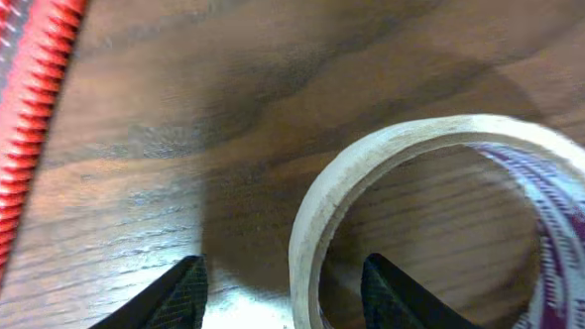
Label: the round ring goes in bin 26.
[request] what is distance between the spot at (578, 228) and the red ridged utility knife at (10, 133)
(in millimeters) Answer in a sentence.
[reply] The spot at (578, 228) and the red ridged utility knife at (10, 133) are 164 millimeters apart.
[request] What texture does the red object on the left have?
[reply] It has a row of raised ridges along its length.
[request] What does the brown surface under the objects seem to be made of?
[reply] Wood, or a wood-look material
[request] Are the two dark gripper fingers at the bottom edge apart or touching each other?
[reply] Apart
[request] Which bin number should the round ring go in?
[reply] The round ring should go in bin 26.
